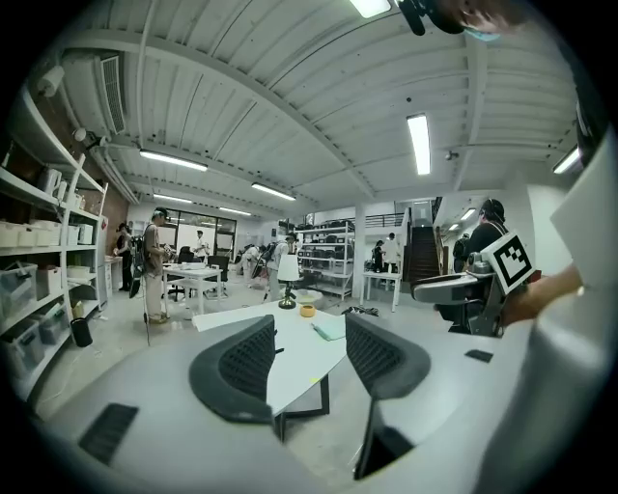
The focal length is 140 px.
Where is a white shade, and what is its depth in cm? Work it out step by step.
Position in the image: (288, 266)
Edge pixels: (289, 255), (289, 281)
Size in the image = 281 - 255 = 26 px
Real size ≈ 17.3 cm
Depth = focal length × real size / size in the image = 140 × 17.3 / 26 = 93.2 cm
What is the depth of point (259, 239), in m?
4.74
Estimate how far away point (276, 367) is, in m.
0.40
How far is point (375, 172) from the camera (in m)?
2.58
